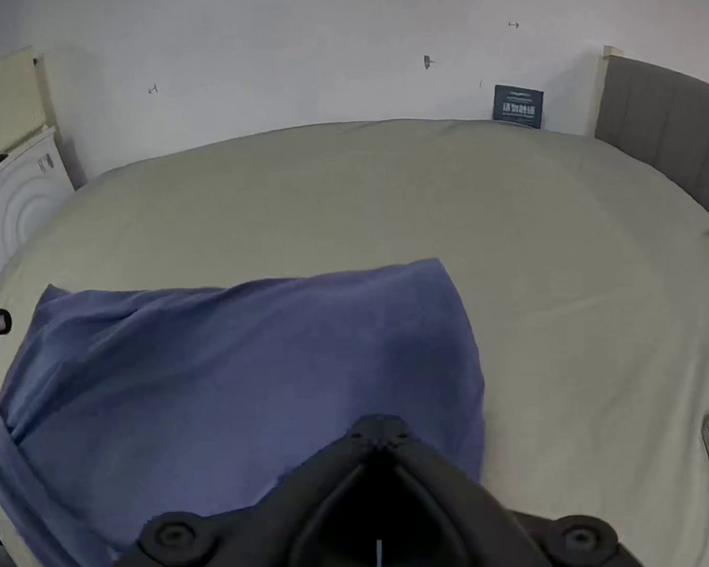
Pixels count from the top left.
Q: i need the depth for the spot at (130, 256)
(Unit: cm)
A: About 37.4 centimetres.
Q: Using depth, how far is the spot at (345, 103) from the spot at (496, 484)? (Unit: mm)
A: About 980 millimetres.
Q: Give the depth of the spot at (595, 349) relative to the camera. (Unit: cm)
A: About 19.1 centimetres.
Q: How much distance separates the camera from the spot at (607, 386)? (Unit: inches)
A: About 6.6 inches.
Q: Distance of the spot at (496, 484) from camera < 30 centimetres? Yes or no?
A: Yes.
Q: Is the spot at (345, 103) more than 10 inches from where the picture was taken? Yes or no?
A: Yes.
